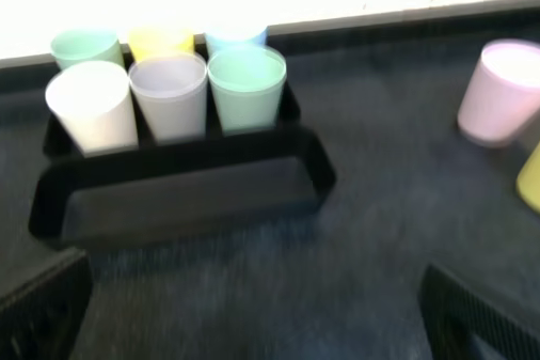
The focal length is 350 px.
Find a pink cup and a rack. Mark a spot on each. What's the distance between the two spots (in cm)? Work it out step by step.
Pink cup: at (511, 91), depth: about 32.3 cm
Rack: at (180, 200), depth: about 33.8 cm
Offset across the image: about 33.0 cm
Depth offset = 33.8 - 32.3 = 1.5 cm
Straight-line distance = sqrt(offset across the image^2 + depth offset^2) = sqrt(33.0^2 + 1.5^2) = 33.0 cm
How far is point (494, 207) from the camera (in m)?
0.329
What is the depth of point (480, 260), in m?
0.294
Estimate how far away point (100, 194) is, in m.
0.343
